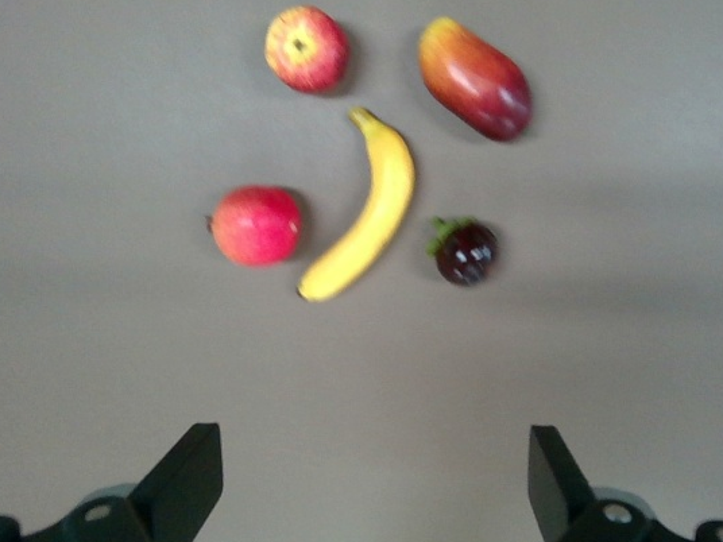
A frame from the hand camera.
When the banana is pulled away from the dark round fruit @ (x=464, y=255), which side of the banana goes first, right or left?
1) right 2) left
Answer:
2) left
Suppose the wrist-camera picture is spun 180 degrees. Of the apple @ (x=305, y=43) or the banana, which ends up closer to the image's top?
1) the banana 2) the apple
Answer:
1) the banana
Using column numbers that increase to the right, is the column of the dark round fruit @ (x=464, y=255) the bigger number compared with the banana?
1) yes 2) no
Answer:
1) yes
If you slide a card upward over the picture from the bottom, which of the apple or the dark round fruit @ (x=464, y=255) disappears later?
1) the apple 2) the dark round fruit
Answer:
1) the apple
